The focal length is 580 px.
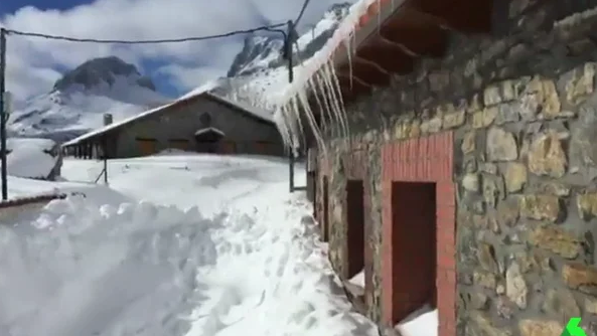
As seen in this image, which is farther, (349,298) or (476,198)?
(349,298)

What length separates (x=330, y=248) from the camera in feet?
20.4

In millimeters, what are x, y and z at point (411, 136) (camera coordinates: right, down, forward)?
(661, -186, 3396)

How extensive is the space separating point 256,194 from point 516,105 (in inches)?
439

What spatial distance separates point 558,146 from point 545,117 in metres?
0.13

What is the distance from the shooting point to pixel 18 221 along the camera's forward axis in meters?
6.88

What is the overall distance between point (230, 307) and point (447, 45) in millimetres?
3766

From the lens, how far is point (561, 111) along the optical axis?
192cm

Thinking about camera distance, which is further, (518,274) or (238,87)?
(238,87)

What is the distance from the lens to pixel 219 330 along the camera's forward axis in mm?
5206

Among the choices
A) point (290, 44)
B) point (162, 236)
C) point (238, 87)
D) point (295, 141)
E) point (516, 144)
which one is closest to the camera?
point (516, 144)

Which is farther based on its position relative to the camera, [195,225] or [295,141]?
[195,225]

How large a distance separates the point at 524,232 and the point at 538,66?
0.61m

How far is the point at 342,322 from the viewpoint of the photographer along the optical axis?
429 centimetres

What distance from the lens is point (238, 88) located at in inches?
2238

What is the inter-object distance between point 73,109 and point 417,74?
81292 millimetres

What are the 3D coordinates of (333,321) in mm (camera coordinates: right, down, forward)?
(265, 1154, 4332)

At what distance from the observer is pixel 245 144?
1031 inches

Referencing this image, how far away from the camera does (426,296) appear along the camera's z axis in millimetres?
3794

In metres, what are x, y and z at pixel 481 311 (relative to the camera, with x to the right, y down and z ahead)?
(0.80, 0.62, 2.51)

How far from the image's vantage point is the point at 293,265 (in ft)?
20.3

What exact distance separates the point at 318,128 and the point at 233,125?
19470 mm

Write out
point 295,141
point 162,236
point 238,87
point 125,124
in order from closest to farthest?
point 295,141 → point 162,236 → point 125,124 → point 238,87
